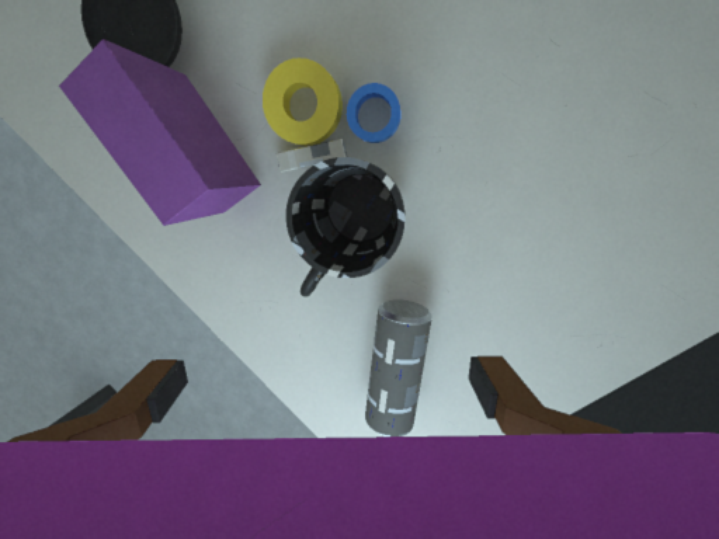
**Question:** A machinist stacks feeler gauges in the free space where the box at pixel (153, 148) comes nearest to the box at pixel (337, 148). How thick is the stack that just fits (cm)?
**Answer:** 2.7

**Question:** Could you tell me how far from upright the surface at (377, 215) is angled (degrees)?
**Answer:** 90

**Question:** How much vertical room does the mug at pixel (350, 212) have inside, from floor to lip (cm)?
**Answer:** 9.1

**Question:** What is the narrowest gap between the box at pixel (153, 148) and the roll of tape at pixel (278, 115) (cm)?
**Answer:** 4.6

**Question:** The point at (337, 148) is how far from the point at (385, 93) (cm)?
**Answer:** 6.3

